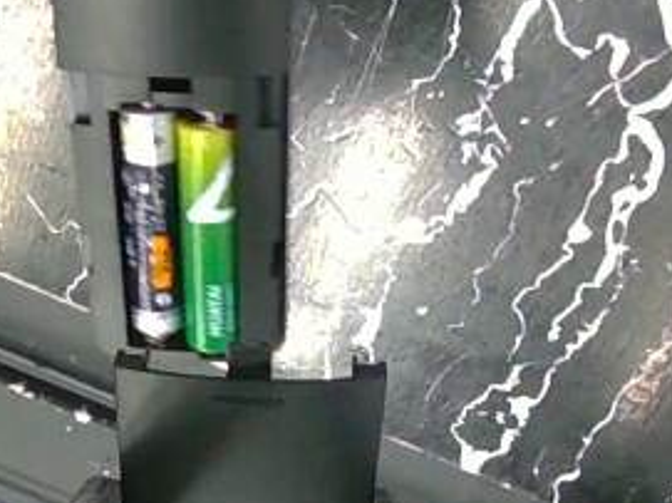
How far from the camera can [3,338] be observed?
0.377m

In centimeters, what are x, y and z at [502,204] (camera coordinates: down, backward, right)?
(-1.5, -33.9, 5.6)

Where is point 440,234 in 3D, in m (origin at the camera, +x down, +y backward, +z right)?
(-0.005, -0.344, 0.036)

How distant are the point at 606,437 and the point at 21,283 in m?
0.228

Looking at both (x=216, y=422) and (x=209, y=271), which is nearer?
(x=216, y=422)

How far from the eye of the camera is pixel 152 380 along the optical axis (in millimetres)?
129

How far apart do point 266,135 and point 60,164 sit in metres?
0.200

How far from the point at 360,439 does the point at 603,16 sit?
22.0 centimetres

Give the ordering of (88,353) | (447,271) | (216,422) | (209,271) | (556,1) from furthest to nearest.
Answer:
(88,353) > (447,271) > (556,1) > (209,271) > (216,422)

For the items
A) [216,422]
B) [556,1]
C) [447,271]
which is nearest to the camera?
[216,422]

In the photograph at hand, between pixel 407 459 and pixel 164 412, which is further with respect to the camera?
pixel 407 459

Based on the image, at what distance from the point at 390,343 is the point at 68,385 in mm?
131

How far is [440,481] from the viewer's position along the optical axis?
1.256 feet

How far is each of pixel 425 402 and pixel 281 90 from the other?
22.3cm

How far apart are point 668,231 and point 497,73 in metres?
0.080

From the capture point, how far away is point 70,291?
363 millimetres

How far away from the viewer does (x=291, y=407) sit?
0.129 meters

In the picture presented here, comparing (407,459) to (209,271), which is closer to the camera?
(209,271)

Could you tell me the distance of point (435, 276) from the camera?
0.350 metres

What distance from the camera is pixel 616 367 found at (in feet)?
1.169

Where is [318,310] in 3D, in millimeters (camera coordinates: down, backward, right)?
(22, -358, -7)

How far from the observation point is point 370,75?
327mm

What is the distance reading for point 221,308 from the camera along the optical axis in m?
0.176
